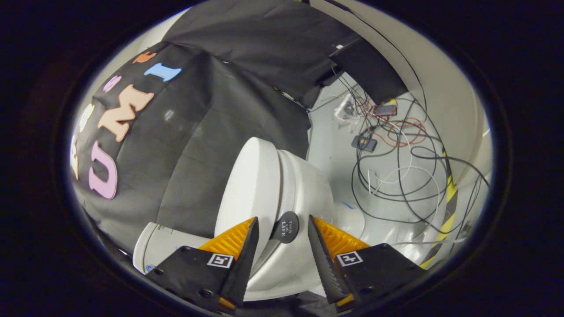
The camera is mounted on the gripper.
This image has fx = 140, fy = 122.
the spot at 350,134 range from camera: 0.622 m
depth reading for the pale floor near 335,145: 0.705 m
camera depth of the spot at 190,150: 0.624 m
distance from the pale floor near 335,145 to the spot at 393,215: 0.495 m
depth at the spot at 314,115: 1.010 m
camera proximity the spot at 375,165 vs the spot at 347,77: the spot at 375,165
